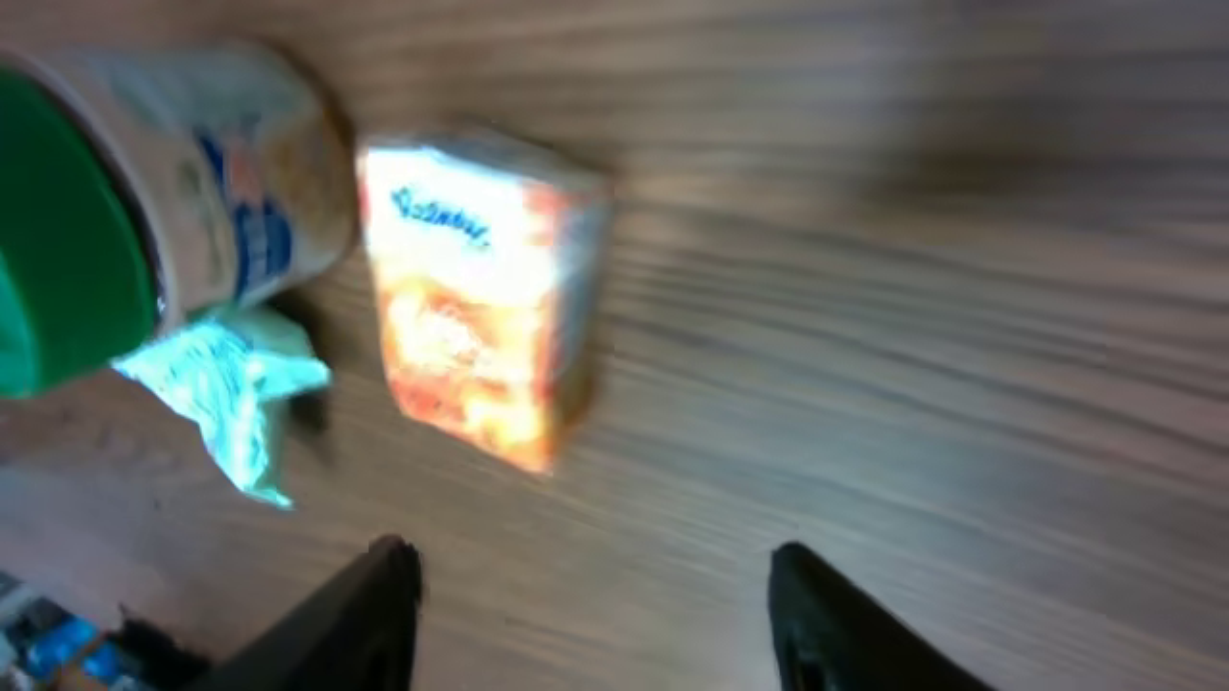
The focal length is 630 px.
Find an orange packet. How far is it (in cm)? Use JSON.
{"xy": [484, 212], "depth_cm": 12.7}
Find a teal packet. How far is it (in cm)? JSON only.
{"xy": [227, 371], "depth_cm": 19.3}
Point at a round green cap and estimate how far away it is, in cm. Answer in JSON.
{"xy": [79, 304], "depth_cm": 12.0}
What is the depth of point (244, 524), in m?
0.306
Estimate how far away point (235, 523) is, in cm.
31.0
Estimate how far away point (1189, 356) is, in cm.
11.0
